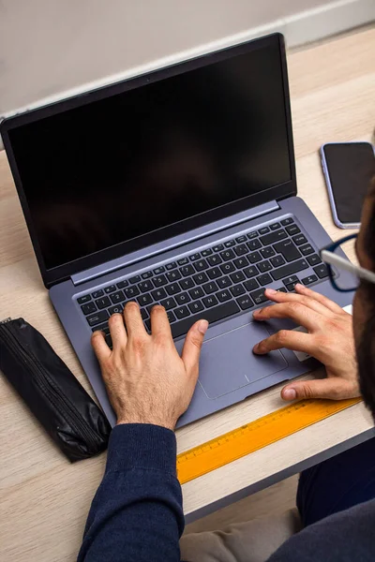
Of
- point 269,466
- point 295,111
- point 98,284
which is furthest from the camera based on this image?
point 295,111

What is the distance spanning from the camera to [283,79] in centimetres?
111

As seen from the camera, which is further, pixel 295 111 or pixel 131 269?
pixel 295 111

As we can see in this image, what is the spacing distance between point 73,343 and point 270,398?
319 mm

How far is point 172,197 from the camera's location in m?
1.14

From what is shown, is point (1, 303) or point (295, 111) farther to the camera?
point (295, 111)

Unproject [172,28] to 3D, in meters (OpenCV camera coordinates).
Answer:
(-0.04, -0.57, 1.52)

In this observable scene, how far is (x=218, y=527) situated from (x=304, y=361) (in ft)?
2.48

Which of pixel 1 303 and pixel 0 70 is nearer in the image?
pixel 1 303

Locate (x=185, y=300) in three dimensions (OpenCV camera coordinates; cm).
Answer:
(0, 3, 110)

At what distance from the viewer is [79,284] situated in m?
1.13

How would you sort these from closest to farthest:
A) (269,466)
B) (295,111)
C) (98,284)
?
(269,466), (98,284), (295,111)

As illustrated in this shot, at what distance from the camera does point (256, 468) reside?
94 centimetres

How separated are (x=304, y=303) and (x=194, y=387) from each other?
8.7 inches

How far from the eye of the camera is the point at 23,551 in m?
0.90

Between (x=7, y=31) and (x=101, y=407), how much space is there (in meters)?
0.79

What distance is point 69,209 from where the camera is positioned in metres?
1.08

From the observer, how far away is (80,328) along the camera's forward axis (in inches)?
42.5

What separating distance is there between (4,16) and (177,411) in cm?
85

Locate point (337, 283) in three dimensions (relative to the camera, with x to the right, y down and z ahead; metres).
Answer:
(0.25, 0.00, 1.10)

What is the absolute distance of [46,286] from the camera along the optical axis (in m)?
1.12

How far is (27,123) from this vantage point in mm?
984

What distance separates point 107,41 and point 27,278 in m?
0.61
